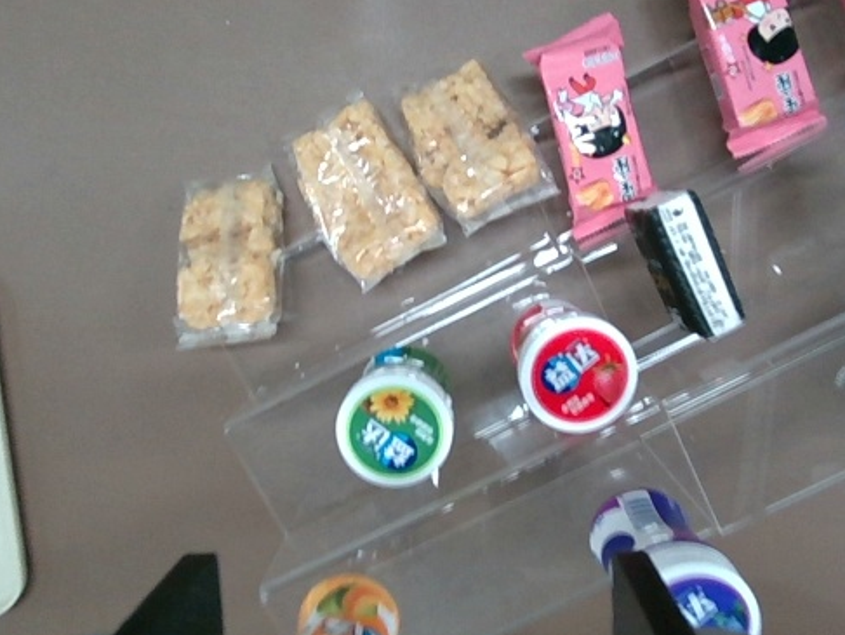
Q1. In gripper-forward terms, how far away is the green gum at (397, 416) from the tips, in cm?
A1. The green gum at (397, 416): 15.8 cm.

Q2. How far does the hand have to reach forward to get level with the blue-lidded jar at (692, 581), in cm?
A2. 10.1 cm.

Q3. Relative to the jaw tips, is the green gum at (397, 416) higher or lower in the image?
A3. In the image, the green gum at (397, 416) appears higher than the jaw tips.

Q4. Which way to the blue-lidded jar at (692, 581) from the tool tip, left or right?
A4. For the blue-lidded jar at (692, 581), it's right.

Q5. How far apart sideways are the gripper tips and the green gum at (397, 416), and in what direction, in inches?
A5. Best guess: 0.9 in to the left.

